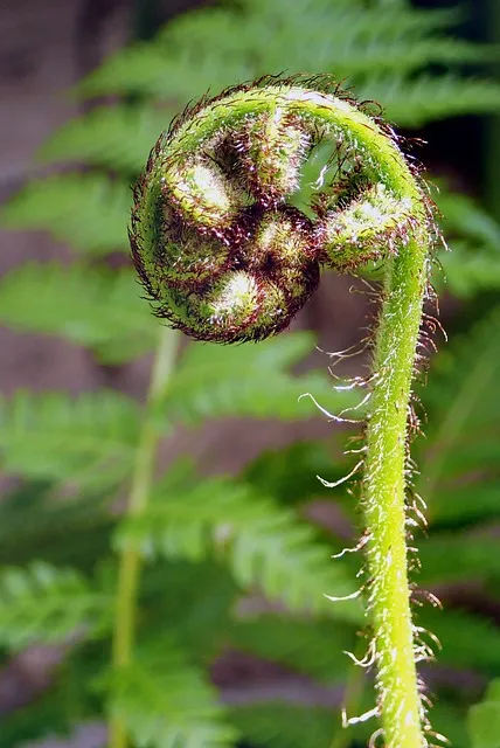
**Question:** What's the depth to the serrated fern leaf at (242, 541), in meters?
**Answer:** 0.33 meters

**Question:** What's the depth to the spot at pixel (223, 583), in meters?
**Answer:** 0.41 meters

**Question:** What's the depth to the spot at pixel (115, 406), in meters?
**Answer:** 0.38 meters

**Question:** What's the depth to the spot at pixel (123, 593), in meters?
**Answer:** 0.34 meters

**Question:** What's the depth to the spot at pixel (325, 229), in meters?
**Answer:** 0.19 meters

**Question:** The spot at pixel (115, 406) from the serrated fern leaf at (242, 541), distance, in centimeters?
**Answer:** 7 centimeters

